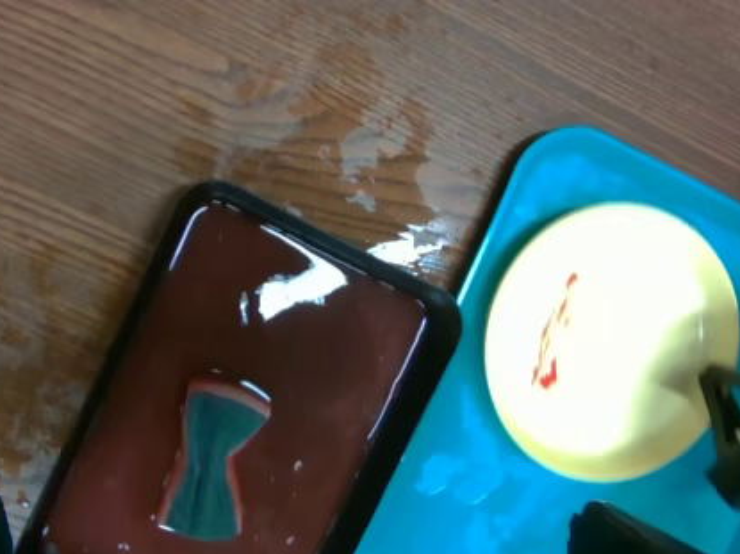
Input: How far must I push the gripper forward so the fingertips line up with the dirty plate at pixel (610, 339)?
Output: 29.0 cm
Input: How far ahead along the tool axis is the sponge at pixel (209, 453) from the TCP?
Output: 22.6 cm
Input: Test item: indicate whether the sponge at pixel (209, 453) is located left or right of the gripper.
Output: left
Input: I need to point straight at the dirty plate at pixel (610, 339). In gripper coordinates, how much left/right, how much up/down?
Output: right: 22.5 cm, down: 11.7 cm
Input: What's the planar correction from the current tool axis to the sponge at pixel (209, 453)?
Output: left: 5.3 cm, down: 16.7 cm
